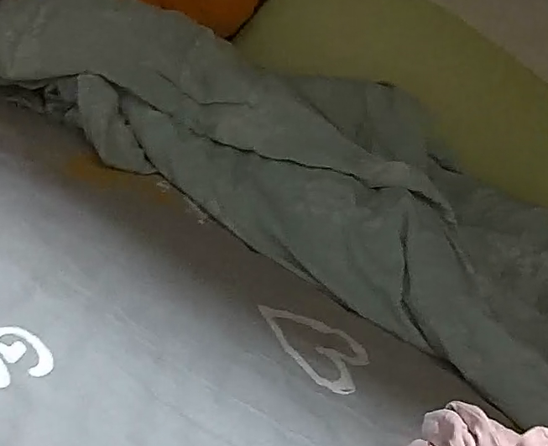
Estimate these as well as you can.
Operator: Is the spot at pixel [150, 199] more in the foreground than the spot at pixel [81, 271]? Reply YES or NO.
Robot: NO
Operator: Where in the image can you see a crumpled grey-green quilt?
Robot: [369, 203]
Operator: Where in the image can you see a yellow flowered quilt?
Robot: yellow flowered quilt not found
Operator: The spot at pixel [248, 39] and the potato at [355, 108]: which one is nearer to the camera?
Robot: potato not visible
